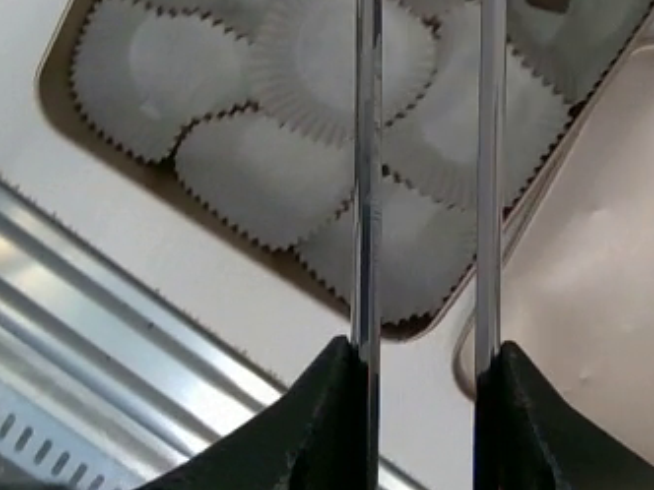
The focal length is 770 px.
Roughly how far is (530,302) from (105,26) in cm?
21.5

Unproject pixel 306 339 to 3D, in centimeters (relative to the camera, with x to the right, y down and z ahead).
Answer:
(-0.9, 4.6, 38.1)

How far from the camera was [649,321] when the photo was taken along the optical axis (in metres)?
0.34

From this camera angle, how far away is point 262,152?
331 millimetres

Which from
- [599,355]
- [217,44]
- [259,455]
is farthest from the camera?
[599,355]

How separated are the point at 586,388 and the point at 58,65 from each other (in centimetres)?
26.8

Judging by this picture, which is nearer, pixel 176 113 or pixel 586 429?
pixel 586 429

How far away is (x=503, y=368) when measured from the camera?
126 mm

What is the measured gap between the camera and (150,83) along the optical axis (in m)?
0.34

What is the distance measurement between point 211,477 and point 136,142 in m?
0.27

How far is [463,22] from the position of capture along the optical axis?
30.2 centimetres

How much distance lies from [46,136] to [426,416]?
22.3 cm

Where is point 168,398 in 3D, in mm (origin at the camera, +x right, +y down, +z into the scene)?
(-79, 78, 405)

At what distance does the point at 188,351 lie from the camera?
396 mm

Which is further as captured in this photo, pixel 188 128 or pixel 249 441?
pixel 188 128

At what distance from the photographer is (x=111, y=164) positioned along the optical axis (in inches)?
12.72

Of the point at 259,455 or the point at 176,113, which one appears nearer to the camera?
the point at 259,455

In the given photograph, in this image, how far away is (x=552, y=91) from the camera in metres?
0.29

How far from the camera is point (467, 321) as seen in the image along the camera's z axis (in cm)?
35.7

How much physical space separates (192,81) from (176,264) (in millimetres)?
95

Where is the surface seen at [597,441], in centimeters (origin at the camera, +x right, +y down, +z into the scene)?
(3.4, 2.5, 9.2)

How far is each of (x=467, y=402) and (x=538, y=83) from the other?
0.16m

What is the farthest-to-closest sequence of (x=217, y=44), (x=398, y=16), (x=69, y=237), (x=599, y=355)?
(x=69, y=237)
(x=599, y=355)
(x=217, y=44)
(x=398, y=16)
